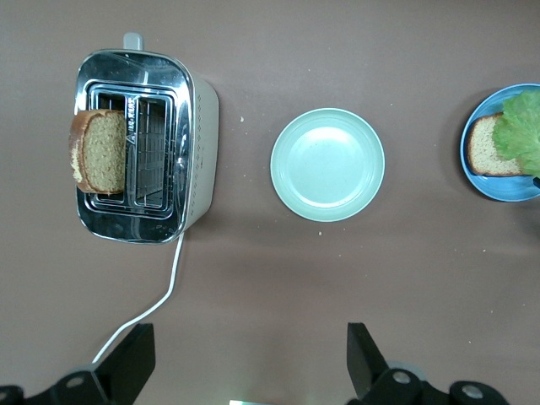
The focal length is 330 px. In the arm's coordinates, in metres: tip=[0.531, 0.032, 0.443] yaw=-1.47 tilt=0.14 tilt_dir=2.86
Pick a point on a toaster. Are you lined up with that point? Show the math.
Toaster: pixel (198, 143)
Spot straight below the gripper: (279, 189)
Offset right in the picture: about -0.106 m
Offset up in the picture: about 0.085 m
Picture right, in the arm's axes = (cos(yaw), sin(yaw)) = (cos(-1.47), sin(-1.47)) = (0.101, -0.995)
Picture up, in the arm's axes = (-sin(yaw), cos(yaw)) = (0.995, 0.101)
Move = offset right * picture right + offset up * picture up = -0.106 * (0.101, -0.995) + 0.085 * (0.995, 0.101) = (0.074, 0.114) m
Goal = tip + move = (0.531, 0.032) + (0.074, 0.114) = (0.605, 0.146) m
Length of the move = sqrt(0.074^2 + 0.114^2) = 0.136 m
Lined up (within 0.02 m)? 0.136 >= 0.02, so no
